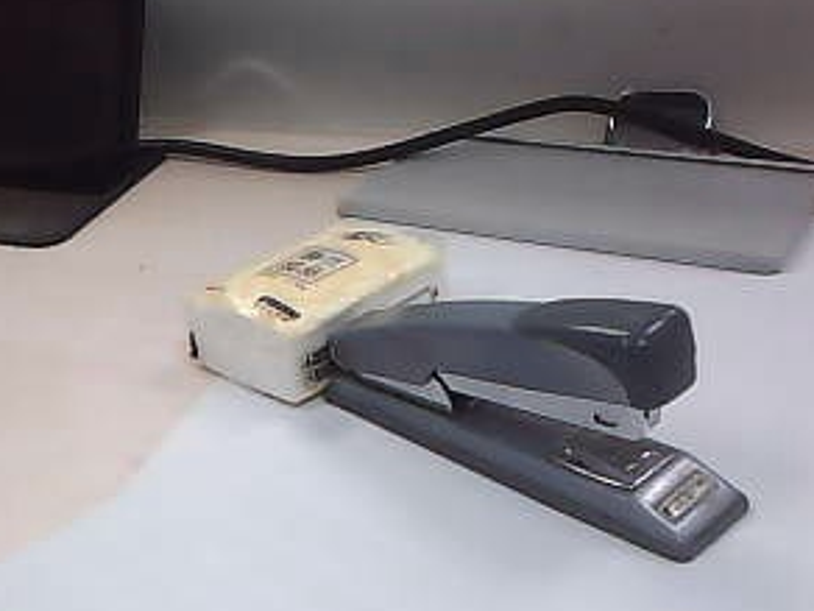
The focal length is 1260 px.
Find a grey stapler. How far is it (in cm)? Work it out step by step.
Pixel: (539, 397)
Edges: (512, 486), (593, 299)
Apparent span = √((593 − 512)² + (486 − 299)²) = 204 px
Actual span ≈ 5.9 cm
Distance = focal length × actual span / apparent span = 1260 × 5.9 / 204 = 36.4 cm
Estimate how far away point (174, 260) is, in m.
0.525
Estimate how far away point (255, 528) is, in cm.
36.6
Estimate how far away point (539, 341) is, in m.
0.346
